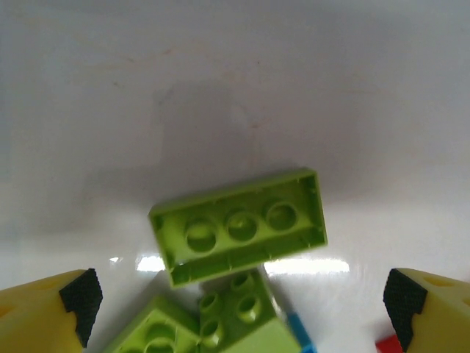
> my fingertips and the lime green lego at pixel (239, 224), less than 40 millimetres apart?
Yes.
